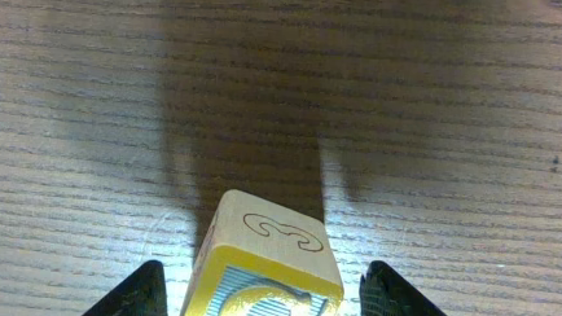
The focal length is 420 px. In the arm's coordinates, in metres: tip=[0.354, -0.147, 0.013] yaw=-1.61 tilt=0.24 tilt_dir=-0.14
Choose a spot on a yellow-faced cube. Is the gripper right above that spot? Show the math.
Yellow-faced cube: at (264, 293)
Where the gripper would land: (256, 287)
Offset right in the image ≈ 0.002 m
Offset up in the image ≈ 0.004 m
Image right, in the arm's axes = (cos(yaw), sin(yaw)) = (cos(-1.61), sin(-1.61)) = (-0.039, -0.999)
Image up, in the arm's axes = (-sin(yaw), cos(yaw)) = (0.999, -0.039)
Move = offset right · image right + offset up · image up = 0.002 · (-0.039, -0.999) + 0.004 · (0.999, -0.039) = (0.004, -0.002) m
Target = tip + move = (0.354, -0.147) + (0.004, -0.002) = (0.358, -0.149) m
Length of the move = √(0.004² + (-0.002)²) = 0.004 m
Lined up (within 0.02 m)? 0.004 < 0.02, so yes
